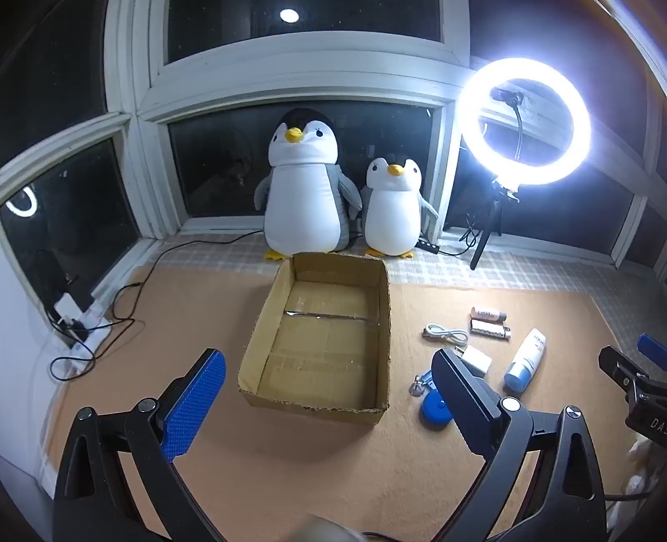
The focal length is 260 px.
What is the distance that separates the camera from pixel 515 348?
0.341 m

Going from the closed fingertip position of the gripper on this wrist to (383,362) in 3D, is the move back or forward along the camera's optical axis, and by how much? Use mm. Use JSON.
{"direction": "forward", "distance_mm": 177}

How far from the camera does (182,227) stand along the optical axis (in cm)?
64.4

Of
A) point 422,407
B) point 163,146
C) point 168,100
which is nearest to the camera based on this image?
point 422,407

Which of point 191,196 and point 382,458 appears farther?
point 191,196

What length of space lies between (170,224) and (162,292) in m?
0.256

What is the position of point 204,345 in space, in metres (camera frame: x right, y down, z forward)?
(-0.196, 0.108, 0.367)

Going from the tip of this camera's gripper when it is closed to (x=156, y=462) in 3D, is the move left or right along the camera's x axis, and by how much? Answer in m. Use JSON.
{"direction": "left", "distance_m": 0.043}

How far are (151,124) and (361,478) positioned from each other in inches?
31.20

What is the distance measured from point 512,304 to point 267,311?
46.0 centimetres

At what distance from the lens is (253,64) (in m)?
0.348

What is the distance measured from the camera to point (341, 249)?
56.1 centimetres

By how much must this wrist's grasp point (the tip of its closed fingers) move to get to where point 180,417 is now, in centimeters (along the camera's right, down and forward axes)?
(-4.8, 1.1, -6.5)

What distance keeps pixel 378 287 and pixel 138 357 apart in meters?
0.444

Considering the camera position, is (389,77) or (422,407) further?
(389,77)

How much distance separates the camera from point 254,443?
256mm

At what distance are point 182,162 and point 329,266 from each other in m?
0.495

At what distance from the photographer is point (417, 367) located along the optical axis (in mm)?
338

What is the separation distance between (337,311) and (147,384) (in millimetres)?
336

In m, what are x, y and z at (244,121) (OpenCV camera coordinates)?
(-0.187, -0.351, 0.483)

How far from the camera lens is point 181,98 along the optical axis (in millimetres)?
386

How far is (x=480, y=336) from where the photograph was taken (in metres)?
0.369

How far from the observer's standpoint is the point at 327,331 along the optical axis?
1.263 feet

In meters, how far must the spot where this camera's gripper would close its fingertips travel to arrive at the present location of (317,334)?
0.256

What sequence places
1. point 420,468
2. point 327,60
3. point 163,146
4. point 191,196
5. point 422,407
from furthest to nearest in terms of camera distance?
point 191,196 > point 163,146 > point 327,60 > point 422,407 > point 420,468

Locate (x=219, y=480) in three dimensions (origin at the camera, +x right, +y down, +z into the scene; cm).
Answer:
(-12.8, 24.1, 21.2)

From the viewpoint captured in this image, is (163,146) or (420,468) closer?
(420,468)
